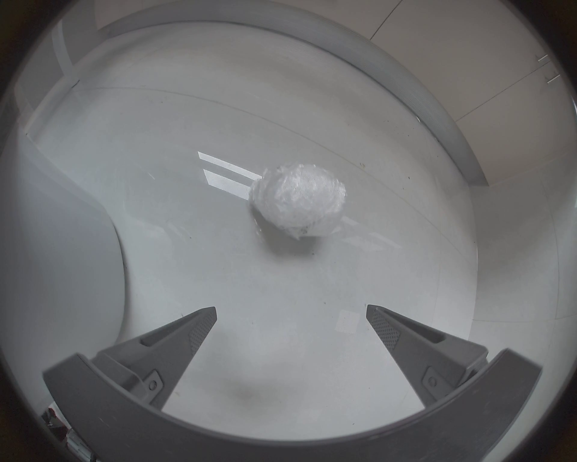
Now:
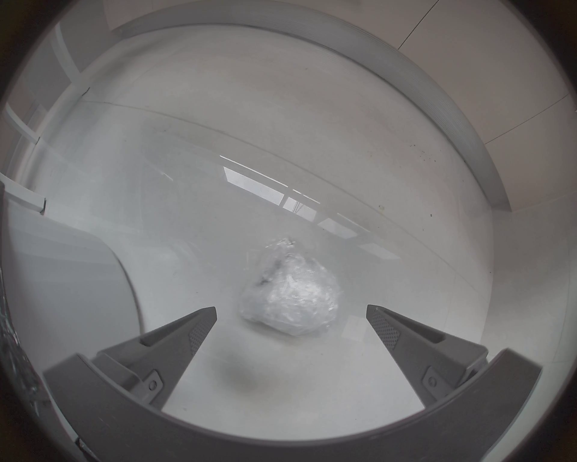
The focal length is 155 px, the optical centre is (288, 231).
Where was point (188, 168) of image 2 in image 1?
[184, 129]
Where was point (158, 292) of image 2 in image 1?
[148, 245]
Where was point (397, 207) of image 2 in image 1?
[376, 167]
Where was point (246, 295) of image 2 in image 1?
[243, 237]
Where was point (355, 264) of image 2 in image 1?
[346, 210]
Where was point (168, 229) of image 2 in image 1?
[163, 181]
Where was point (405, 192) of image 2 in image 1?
[383, 156]
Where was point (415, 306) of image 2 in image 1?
[408, 258]
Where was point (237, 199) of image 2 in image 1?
[232, 152]
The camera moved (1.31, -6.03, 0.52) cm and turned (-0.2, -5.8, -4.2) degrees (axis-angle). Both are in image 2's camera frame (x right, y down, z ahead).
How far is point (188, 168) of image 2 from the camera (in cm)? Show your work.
Match in image 1: (184, 129)
Lens distortion: too large to triangulate
Depth ≈ 15.2 cm
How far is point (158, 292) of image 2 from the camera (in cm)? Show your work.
Match in image 1: (148, 245)
Lens distortion: too large to triangulate
Depth ≈ 12.5 cm
